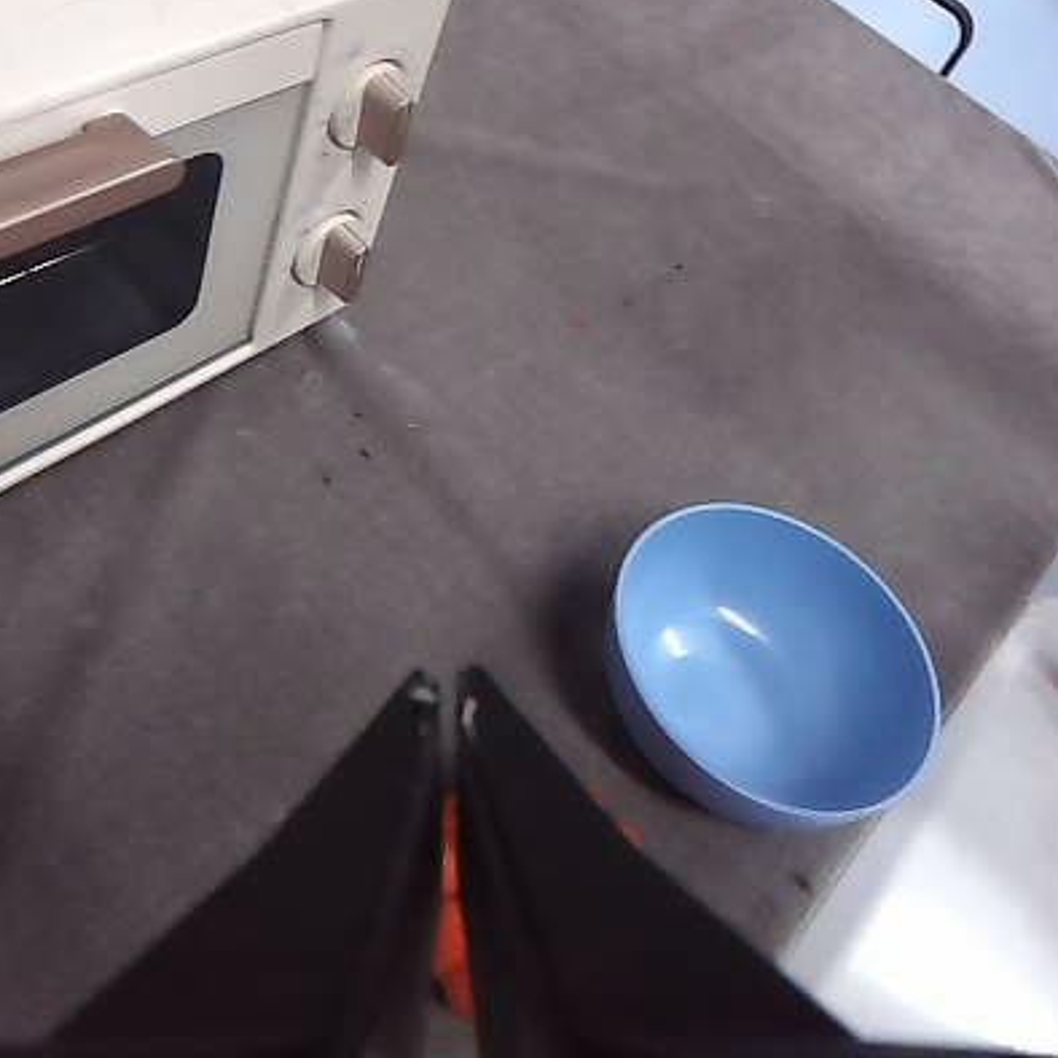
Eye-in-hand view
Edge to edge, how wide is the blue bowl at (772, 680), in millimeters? 134
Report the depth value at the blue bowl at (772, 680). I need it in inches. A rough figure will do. 21
